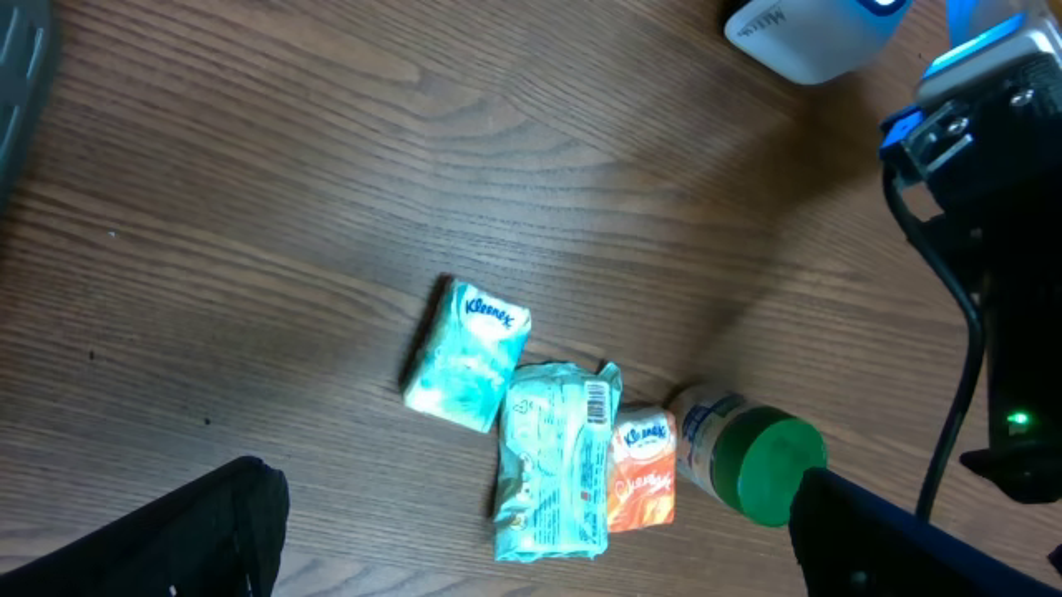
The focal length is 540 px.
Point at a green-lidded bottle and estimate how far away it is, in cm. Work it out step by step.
Location: (750, 448)
Opposite edges: (710, 493), (766, 407)
Size in the image = √((766 - 710)² + (493 - 407)²) = 103 px
Physical size ≈ 6.1 cm
Distance = focal length · physical size / size in the image = 540 · 6.1 / 103 = 32.0 cm
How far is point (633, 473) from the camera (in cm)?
33.8
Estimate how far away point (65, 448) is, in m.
0.26
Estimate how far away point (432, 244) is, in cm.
31.2
